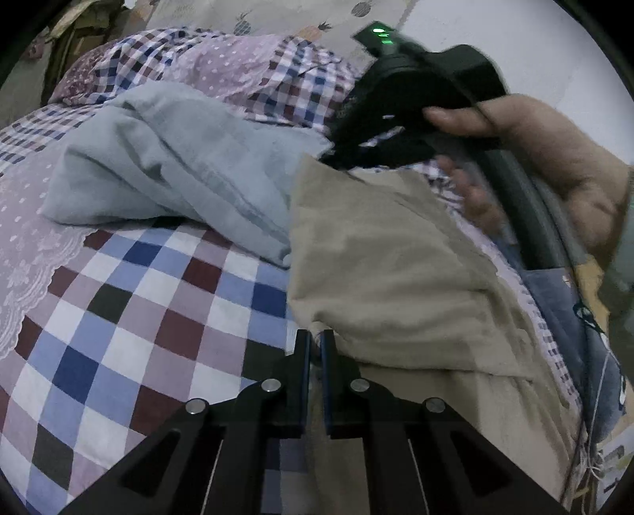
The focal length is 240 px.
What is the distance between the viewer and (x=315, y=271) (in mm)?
161

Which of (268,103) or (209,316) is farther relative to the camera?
(268,103)

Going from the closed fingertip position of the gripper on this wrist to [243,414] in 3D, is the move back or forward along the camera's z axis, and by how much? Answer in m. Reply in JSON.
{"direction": "back", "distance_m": 0.066}

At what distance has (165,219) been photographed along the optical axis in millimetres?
190

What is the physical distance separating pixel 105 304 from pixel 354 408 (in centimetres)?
15.9

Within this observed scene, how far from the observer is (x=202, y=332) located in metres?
0.141

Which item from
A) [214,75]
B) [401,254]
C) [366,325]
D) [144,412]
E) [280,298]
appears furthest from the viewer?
[214,75]

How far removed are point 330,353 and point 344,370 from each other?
13 millimetres

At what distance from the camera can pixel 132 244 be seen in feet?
0.518

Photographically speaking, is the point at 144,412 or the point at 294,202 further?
the point at 294,202

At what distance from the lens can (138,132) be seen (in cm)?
14.9

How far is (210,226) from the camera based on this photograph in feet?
0.678

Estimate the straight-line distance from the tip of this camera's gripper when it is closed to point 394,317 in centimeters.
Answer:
5.4

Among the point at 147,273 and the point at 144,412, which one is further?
the point at 147,273

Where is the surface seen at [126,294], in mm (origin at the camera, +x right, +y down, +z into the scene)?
(-125, 14, 130)

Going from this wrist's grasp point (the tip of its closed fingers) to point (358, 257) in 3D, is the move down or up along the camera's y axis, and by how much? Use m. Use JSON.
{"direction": "up", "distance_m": 0.046}

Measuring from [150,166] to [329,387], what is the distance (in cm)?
20.5

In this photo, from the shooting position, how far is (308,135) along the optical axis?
41.3 cm

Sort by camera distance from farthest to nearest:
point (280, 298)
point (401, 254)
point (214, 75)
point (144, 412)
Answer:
point (214, 75) → point (280, 298) → point (401, 254) → point (144, 412)

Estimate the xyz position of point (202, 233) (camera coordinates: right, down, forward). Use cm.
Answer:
(-9.6, -3.6, 19.7)

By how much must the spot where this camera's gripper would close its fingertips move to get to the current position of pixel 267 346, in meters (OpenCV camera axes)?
(-0.030, 0.014, 0.026)

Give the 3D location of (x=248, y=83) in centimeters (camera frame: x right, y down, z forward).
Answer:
(-13.1, -39.3, 37.6)

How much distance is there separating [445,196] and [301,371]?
2.371 feet

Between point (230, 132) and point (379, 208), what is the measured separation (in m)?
0.165

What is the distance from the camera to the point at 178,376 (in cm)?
11.6

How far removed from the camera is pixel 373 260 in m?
0.163

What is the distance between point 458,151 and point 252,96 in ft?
1.532
